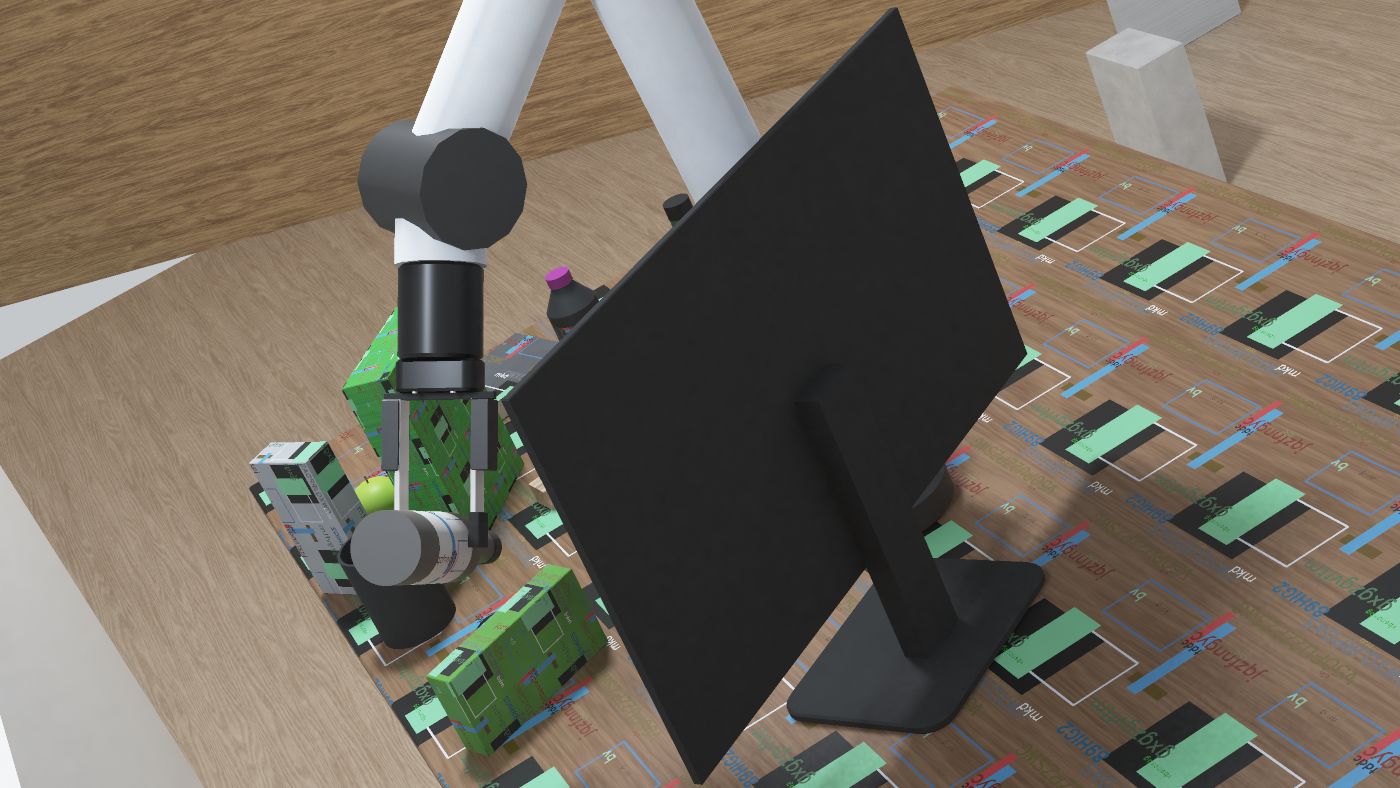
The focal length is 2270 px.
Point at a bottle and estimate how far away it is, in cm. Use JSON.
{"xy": [417, 548], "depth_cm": 178.0}
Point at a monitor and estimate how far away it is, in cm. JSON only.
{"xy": [791, 423], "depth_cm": 183.7}
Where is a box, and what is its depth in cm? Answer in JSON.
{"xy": [312, 505], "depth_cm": 240.4}
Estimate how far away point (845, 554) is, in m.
1.893
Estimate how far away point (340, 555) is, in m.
2.313
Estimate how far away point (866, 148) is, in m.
1.922
